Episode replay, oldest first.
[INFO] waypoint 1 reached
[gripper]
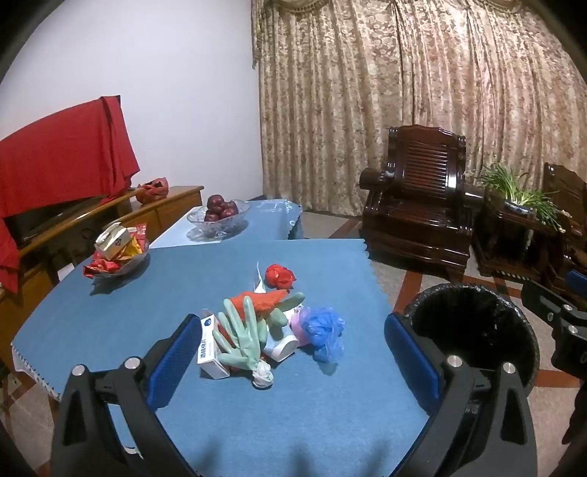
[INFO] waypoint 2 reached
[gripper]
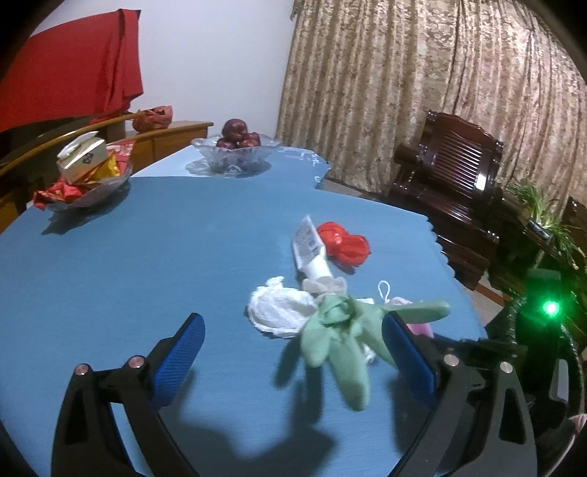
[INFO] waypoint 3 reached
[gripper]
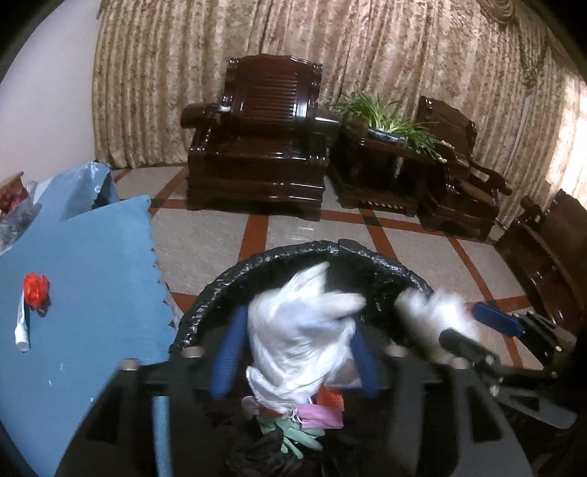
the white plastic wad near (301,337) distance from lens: 0.10 m.
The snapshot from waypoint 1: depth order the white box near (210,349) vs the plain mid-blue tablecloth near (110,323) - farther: The plain mid-blue tablecloth.
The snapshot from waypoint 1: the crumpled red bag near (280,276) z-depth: 0.53 m.
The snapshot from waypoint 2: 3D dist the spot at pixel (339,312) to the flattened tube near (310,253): 0.12 m.
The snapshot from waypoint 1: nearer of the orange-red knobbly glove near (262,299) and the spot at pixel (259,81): The orange-red knobbly glove near (262,299).
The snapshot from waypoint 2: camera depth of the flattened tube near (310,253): 0.30 m.
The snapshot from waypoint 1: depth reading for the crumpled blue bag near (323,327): 0.35 m.
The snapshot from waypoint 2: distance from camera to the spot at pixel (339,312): 0.19 m.
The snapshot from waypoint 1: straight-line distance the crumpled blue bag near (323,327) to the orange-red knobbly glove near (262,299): 0.11 m.
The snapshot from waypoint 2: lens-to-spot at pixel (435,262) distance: 0.37 m.
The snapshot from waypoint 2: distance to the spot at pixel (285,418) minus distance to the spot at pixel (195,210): -0.25 m.
